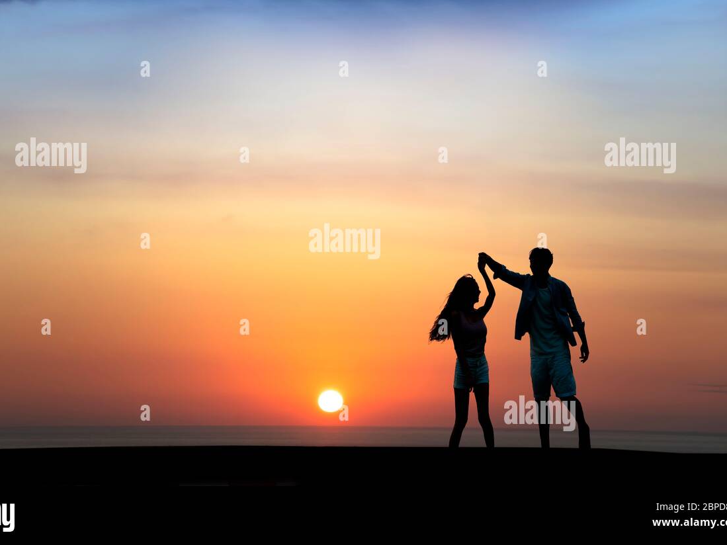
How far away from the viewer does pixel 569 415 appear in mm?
11343

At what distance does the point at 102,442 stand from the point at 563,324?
50767 mm

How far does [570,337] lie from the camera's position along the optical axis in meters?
11.4

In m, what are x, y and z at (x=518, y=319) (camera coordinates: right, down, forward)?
(1.94, 0.59, 11.58)

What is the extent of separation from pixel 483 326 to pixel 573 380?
1280 millimetres

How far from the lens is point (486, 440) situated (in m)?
11.7

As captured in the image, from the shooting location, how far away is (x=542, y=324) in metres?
11.5

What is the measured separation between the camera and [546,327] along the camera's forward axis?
11.4 meters

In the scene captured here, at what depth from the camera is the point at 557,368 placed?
11.3m

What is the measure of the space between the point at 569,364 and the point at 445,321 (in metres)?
1.61

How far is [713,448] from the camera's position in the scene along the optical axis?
57426mm

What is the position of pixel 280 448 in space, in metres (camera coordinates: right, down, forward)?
(-1.33, 2.84, 14.77)

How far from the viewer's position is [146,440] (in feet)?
227

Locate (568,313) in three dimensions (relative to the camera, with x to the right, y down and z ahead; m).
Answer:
(2.52, 0.51, 11.36)
